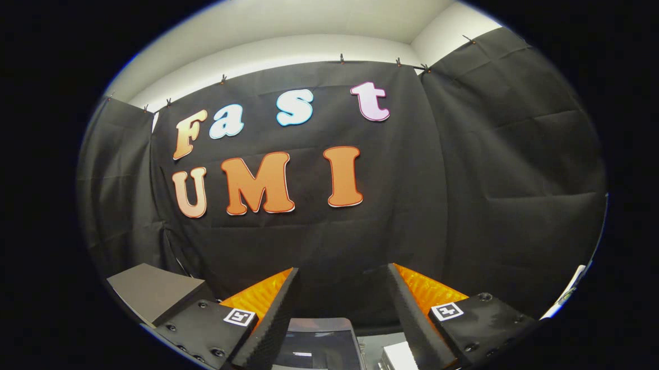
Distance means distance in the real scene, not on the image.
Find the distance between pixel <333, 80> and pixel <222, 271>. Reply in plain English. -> Somewhere around 1.521 m.
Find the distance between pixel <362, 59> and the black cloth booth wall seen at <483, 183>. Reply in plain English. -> Somewhere around 1.182 m.
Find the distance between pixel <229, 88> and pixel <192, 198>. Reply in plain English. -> Somewhere around 0.833 m.
